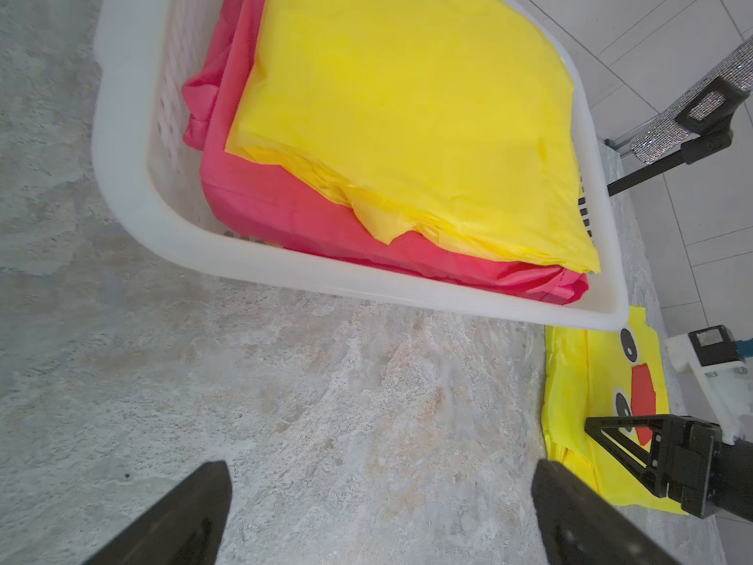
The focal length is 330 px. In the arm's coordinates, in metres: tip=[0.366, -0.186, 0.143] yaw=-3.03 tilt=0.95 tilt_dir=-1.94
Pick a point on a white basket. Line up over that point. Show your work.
White basket: pixel (126, 172)
Spot straight below the gripper: (270, 433)
Gap right in the picture ≈ -0.080 m
Gap up in the picture ≈ 0.081 m
Picture right, in the arm's axes = (cos(yaw), sin(yaw)) = (cos(-3.03), sin(-3.03)) = (-0.994, -0.111)
Picture up, in the arm's axes = (-sin(yaw), cos(yaw)) = (0.111, -0.994)
Move = gap right · picture right + gap up · picture up = -0.080 · (-0.994, -0.111) + 0.081 · (0.111, -0.994) = (0.089, -0.072) m
Target = tip + move = (0.366, -0.186) + (0.089, -0.072) = (0.455, -0.258) m
Length of the move = √(0.089² + (-0.072)²) = 0.114 m
Lined up before the move (within 0.02 m)? 0.114 ≥ 0.02, so no
